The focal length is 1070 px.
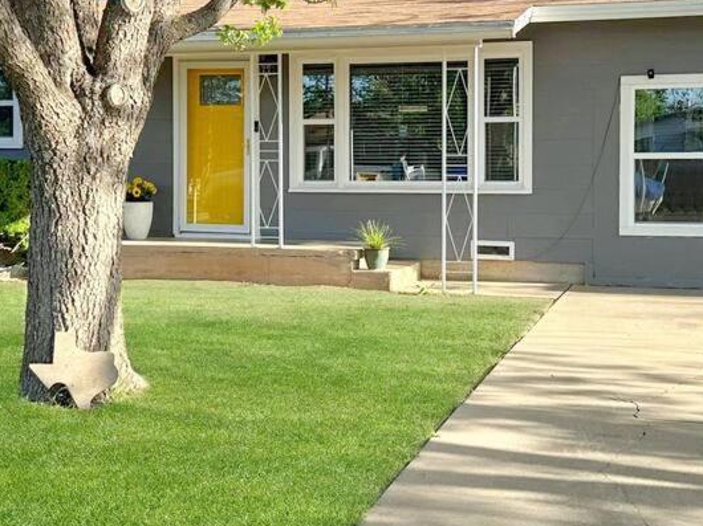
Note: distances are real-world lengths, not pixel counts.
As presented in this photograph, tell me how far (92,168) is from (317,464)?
211cm

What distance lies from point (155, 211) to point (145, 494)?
365 inches

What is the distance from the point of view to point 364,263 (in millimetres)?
11511

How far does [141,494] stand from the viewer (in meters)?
4.26

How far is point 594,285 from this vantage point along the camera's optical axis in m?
11.5

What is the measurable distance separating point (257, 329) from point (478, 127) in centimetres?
426

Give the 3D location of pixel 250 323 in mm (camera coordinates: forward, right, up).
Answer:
(8598, -810, -486)

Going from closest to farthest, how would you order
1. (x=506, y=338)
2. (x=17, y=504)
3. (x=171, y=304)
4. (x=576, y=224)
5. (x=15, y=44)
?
(x=17, y=504)
(x=15, y=44)
(x=506, y=338)
(x=171, y=304)
(x=576, y=224)

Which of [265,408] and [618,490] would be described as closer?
[618,490]

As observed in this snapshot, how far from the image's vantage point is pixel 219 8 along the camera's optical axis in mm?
6054

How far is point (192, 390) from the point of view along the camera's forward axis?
6.18 metres

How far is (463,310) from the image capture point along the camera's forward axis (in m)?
9.43

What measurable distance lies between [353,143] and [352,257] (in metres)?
1.69

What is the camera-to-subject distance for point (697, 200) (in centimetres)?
1113

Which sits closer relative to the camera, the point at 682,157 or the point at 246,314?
the point at 246,314

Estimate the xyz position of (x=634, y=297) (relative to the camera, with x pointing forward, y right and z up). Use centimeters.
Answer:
(1056, 279, -34)

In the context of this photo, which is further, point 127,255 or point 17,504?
point 127,255

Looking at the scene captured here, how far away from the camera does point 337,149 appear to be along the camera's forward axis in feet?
40.7

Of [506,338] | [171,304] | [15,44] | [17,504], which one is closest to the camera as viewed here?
[17,504]

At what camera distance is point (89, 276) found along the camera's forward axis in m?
5.80

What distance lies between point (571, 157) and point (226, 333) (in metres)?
5.02

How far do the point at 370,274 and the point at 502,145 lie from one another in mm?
2165

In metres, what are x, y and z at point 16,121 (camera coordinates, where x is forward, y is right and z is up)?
(13.88, -4.33, 1.84)
